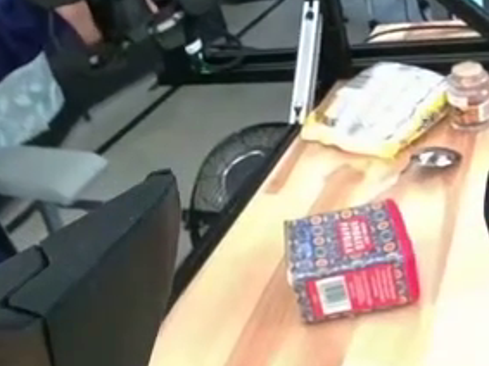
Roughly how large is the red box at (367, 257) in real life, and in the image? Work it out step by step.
Actual size ≈ 8.0 cm
Edge pixels: (287, 274), (412, 249)
Size in the image = √((412 − 287)² + (274 − 249)²) = 127 px
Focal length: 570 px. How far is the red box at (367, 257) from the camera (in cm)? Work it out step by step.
Depth = focal length × actual size / size in the image = 570 × 8.0 / 127 = 35.9 cm
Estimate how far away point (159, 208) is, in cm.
9.1
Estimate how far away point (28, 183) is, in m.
0.84
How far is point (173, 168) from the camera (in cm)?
242.9
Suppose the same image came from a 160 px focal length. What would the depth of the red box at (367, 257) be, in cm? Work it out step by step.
Depth = focal length × actual size / size in the image = 160 × 8.0 / 127 = 10.1 cm
